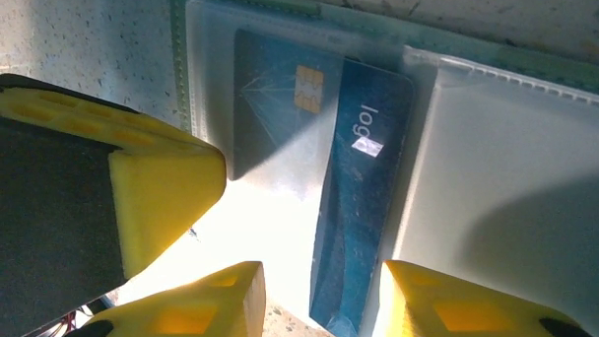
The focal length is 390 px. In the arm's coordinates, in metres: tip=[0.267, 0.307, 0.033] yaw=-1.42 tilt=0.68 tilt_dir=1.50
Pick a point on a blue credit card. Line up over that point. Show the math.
Blue credit card: pixel (360, 212)
Spot straight below the gripper: (360, 247)
Gap right in the picture ≈ 0.000 m
Gap up in the picture ≈ 0.010 m
Picture right, in the arm's axes = (cos(yaw), sin(yaw)) = (cos(-1.42), sin(-1.42)) = (0.150, -0.989)
Picture up, in the arm's axes = (-sin(yaw), cos(yaw)) = (0.989, 0.150)
Move = gap right * picture right + gap up * picture up = 0.000 * (0.150, -0.989) + 0.010 * (0.989, 0.150) = (0.010, 0.002) m
New position = tip + move = (0.267, 0.307) + (0.010, 0.002) = (0.277, 0.309) m
Distance to move = sqrt(0.010^2 + 0.002^2) = 0.010 m
Lined up to begin with (within 0.02 m)? 0.010 < 0.02, so yes
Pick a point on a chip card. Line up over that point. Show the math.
Chip card: pixel (281, 103)
Spot straight below the gripper: (360, 247)
Gap right in the picture ≈ -0.029 m
Gap up in the picture ≈ 0.036 m
Picture right, in the arm's axes = (cos(yaw), sin(yaw)) = (cos(-1.42), sin(-1.42)) = (0.150, -0.989)
Picture up, in the arm's axes = (-sin(yaw), cos(yaw)) = (0.989, 0.150)
Move = gap right * picture right + gap up * picture up = -0.029 * (0.150, -0.989) + 0.036 * (0.989, 0.150) = (0.031, 0.034) m
New position = tip + move = (0.267, 0.307) + (0.031, 0.034) = (0.298, 0.341) m
Distance to move = sqrt(0.031^2 + 0.034^2) = 0.046 m
Lined up to begin with (within 0.02 m)? 0.046 >= 0.02, so no
